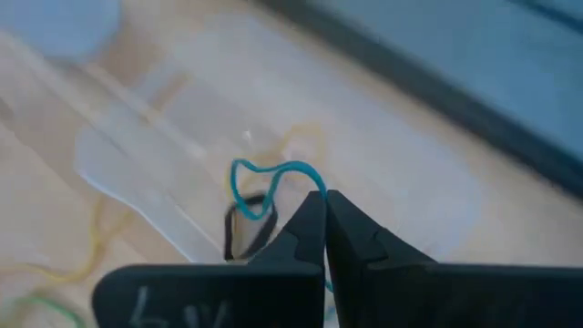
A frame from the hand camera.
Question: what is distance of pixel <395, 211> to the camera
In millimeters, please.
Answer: ~229 mm

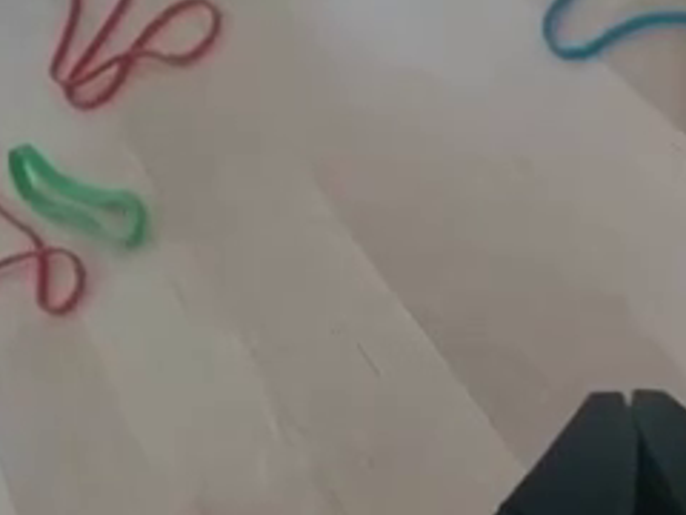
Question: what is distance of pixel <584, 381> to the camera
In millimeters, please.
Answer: ~236 mm

